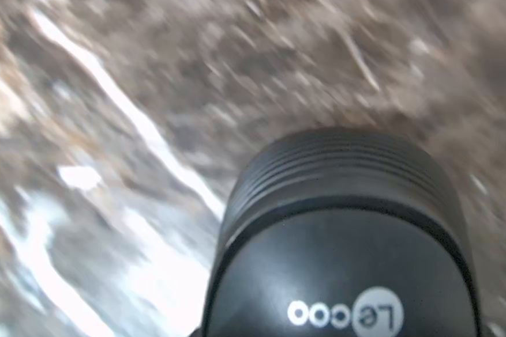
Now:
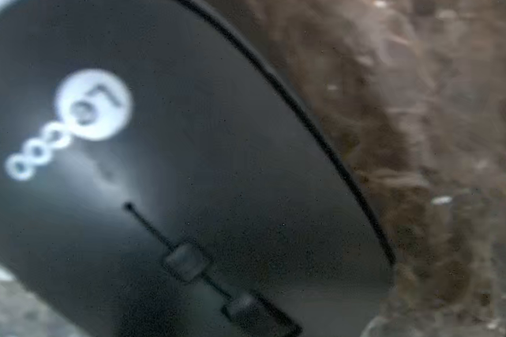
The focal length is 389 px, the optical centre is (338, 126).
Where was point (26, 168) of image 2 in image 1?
moved
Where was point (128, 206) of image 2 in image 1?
moved
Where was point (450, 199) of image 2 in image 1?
out of view
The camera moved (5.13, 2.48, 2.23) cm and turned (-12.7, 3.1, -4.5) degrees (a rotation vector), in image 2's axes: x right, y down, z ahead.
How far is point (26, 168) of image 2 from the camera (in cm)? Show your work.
Same point in image 1: it moved, so can't triangulate
Depth by eye ~ 6.2 cm
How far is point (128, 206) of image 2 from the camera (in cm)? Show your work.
Same point in image 1: it moved, so can't triangulate
Depth by eye ~ 6.6 cm
